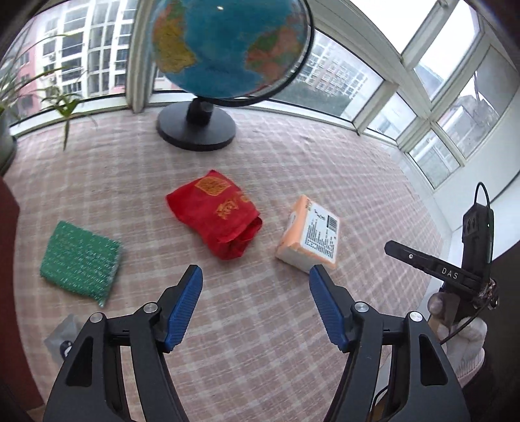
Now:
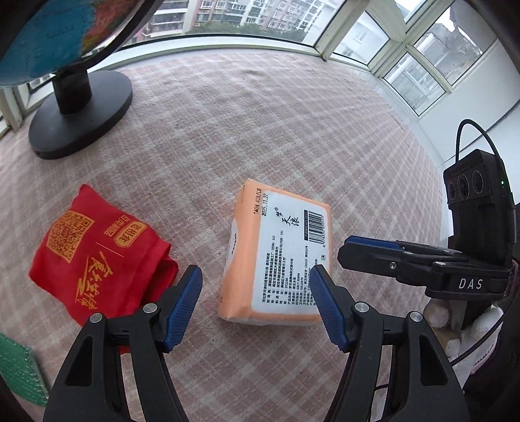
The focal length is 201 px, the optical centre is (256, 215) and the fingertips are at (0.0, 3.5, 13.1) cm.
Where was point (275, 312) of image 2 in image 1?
[310, 251]
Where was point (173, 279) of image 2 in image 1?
[259, 229]
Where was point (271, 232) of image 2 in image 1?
[311, 218]
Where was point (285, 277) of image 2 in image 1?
[316, 238]
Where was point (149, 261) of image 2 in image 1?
[252, 215]
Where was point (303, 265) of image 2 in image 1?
[324, 236]
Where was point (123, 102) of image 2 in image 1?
[232, 135]
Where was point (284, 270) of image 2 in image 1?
[315, 235]
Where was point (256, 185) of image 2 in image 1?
[307, 198]
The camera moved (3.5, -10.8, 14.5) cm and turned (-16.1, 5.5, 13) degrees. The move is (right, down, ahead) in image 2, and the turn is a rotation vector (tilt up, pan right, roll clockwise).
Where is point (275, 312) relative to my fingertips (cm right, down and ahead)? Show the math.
In image 1: (310, 251)
Lens distortion: small
Corrected for the turn = (310, 251) rotated by (16.1, -5.5, -13) degrees = (290, 184)
Parallax in y = 184 − 312 = -128 px
Pixels from centre = 184 − 215 = -31 px
Depth = (focal length × move down − pixels from centre × move ahead) / parallax = (201 × (-10.8) − (-31) × 14.5) / (-128) = (-2170.8 − (-449.5)) / (-128) = -1721.3 / (-128) = 13.4 cm
Right of the camera ≈ 1.4 cm
Down from the camera ≈ 7.0 cm
From the fingertips = (right, down, depth) − fingertips = (1.4, 7.0, 13.4) − (0.0, 3.5, 13.1) = (1.4, 3.5, 0.3) cm
Between the fingers? no
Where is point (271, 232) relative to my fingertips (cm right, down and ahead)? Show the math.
In image 1: (311, 218)
Lens distortion: small
Corrected for the turn = (311, 218) rotated by (16.1, -5.5, -13) degrees = (285, 150)
Parallax in y = 150 − 232 = -82 px
Pixels from centre = 150 − 215 = -65 px
Depth = (focal length × move down − pixels from centre × move ahead) / parallax = (201 × (-10.8) − (-65) × 14.5) / (-82) = (-2170.8 − (-942.5)) / (-82) = -1228.3 / (-82) = 15.0 cm
Right of the camera = (x − centre x) × depth / focal length = (271 − 256) × 15.0 / 201 = 1.1 cm
Down from the camera = (y − centre y) × depth / focal length = (232 − 215) × 15.0 / 201 = 1.3 cm
From the fingertips = (right, down, depth) − fingertips = (1.1, 1.3, 15.0) − (0.0, 3.5, 13.1) = (1.1, -2.2, 1.9) cm
Between the fingers? no
